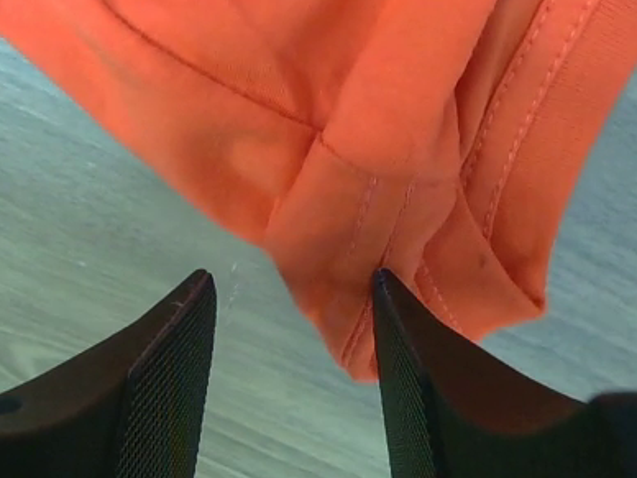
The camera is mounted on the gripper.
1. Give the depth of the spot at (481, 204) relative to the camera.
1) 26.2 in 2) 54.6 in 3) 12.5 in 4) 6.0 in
4
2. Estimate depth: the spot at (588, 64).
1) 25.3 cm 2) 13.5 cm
2
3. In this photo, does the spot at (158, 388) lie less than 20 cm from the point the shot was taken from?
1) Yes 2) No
1
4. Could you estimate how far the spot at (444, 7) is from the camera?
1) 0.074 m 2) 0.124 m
2
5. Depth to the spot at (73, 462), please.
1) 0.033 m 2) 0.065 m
2
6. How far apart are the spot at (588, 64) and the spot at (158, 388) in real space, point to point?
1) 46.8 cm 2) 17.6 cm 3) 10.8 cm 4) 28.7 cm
3
